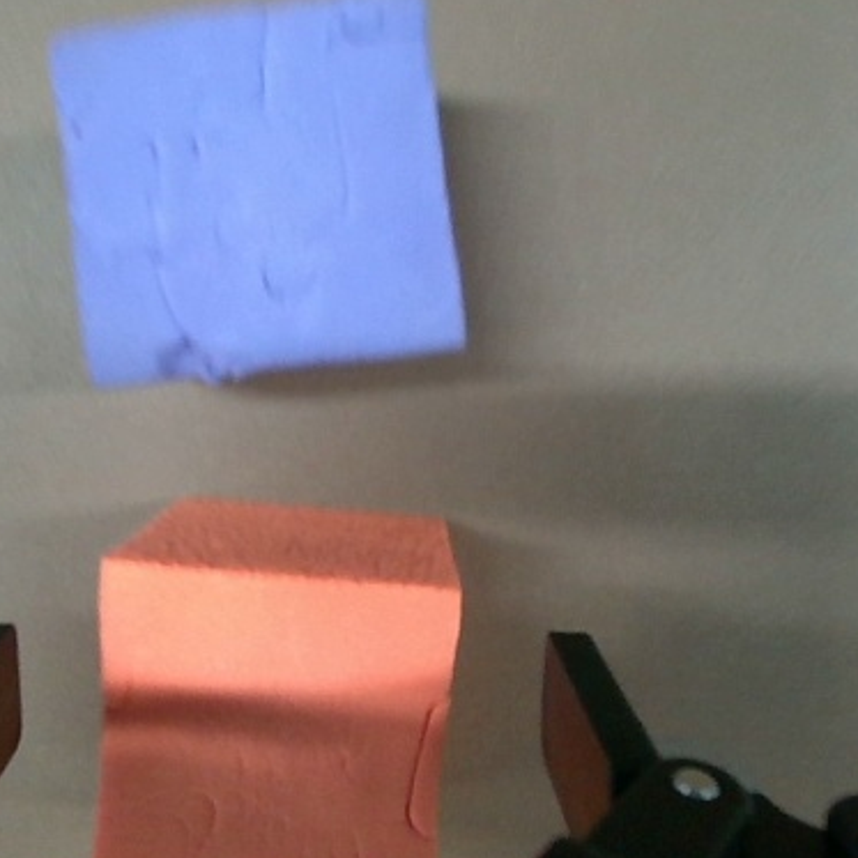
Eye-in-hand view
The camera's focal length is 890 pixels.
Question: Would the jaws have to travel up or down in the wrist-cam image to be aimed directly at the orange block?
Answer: up

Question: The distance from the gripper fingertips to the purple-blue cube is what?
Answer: 9.0 cm

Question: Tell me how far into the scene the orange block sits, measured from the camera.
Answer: 14.0 cm

